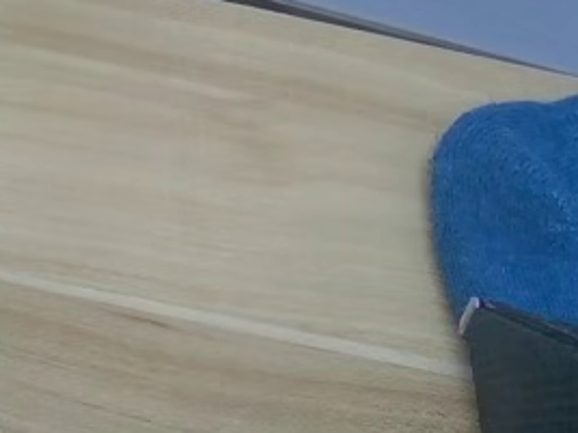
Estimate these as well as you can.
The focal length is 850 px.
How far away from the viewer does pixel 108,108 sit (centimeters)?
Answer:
24.5 cm
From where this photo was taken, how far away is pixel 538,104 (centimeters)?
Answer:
28.4 cm
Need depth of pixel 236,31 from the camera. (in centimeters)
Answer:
27.5 cm
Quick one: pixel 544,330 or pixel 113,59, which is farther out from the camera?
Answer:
pixel 113,59
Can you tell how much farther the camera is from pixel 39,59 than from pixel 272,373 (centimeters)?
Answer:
5.0 cm
